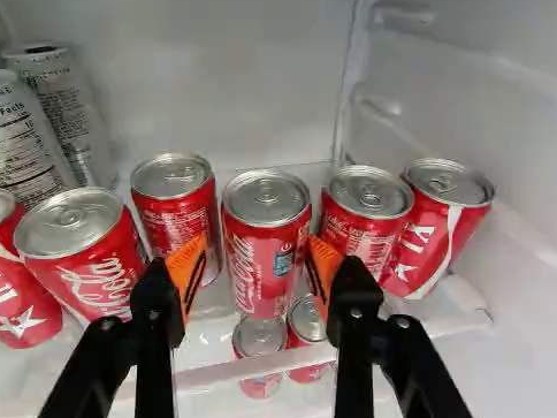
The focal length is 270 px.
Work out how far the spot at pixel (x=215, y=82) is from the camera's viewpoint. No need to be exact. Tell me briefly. Seen from the camera, the spot at pixel (x=215, y=82) lies at a depth of 32 centimeters.
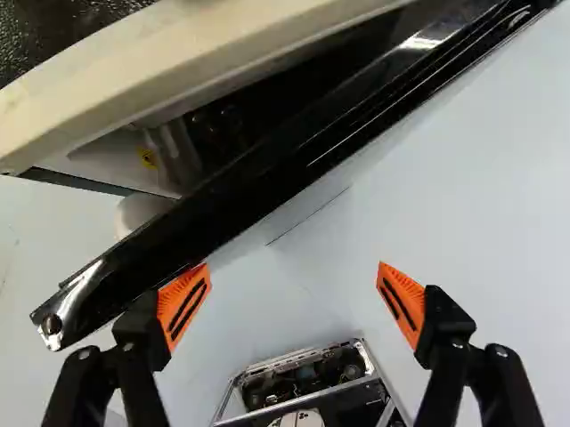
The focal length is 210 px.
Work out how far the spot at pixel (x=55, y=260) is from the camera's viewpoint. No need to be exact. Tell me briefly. Seen from the camera, the spot at pixel (x=55, y=260) lies at a depth of 96 centimeters.
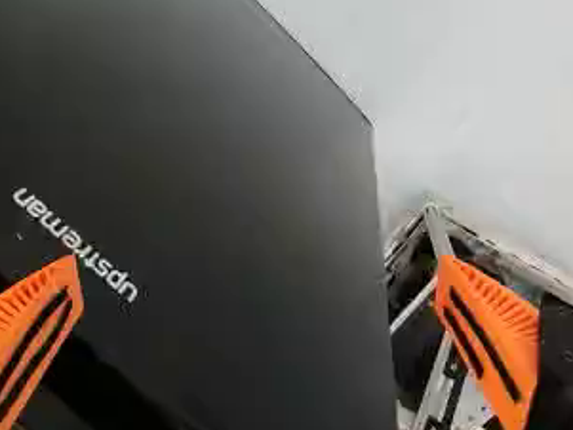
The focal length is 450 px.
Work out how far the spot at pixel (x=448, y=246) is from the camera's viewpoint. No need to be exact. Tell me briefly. Seen from the camera, the spot at pixel (x=448, y=246) lies at a depth of 74 centimeters.
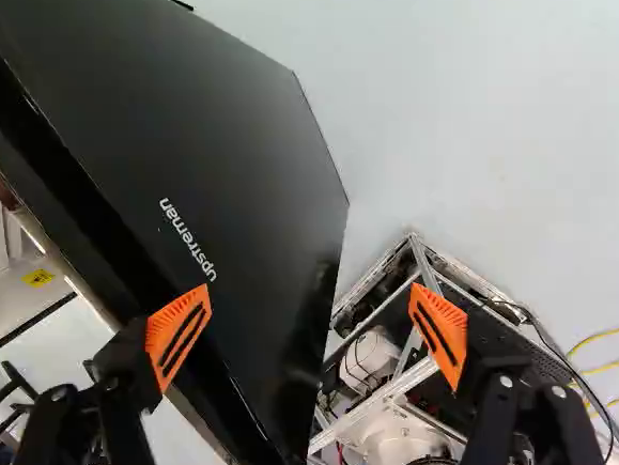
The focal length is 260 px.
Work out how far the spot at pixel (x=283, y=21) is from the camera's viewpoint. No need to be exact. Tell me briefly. Seen from the camera, the spot at pixel (x=283, y=21) lies at a depth of 74 centimeters.
